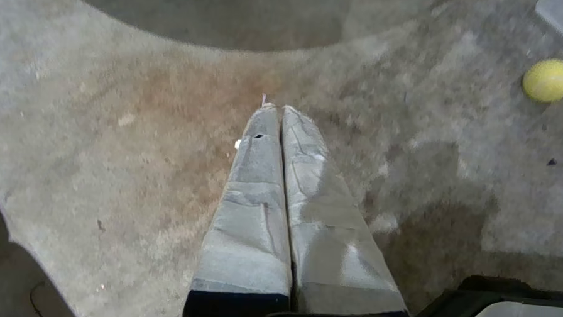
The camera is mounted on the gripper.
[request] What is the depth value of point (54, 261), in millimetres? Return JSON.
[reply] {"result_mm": 590}
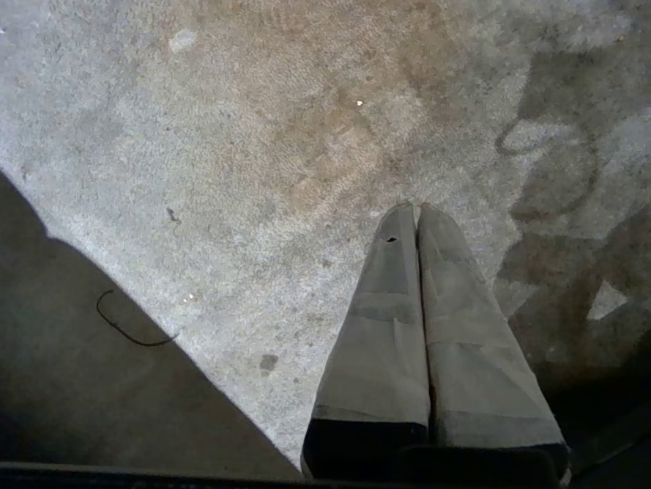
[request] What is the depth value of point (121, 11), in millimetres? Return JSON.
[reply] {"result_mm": 456}
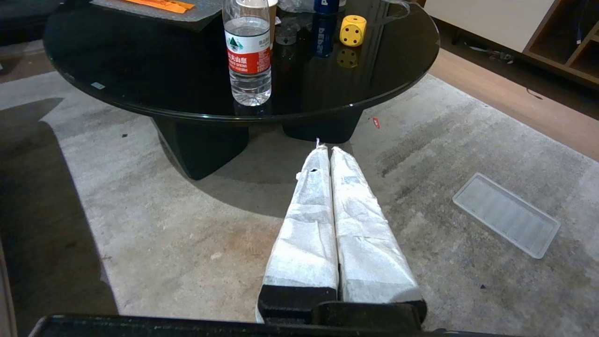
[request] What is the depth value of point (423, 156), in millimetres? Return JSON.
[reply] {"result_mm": 1062}
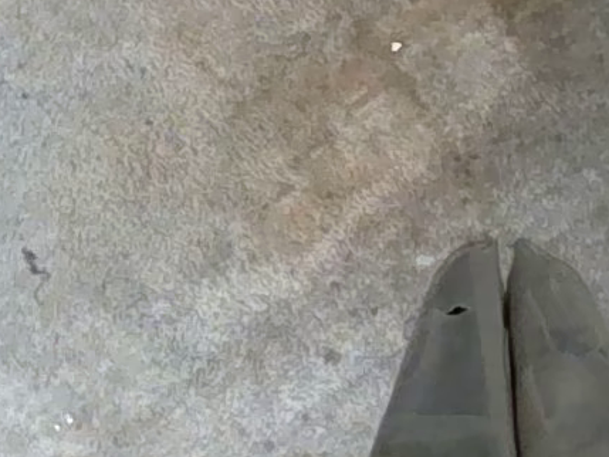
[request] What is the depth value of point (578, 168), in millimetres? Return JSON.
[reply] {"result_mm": 450}
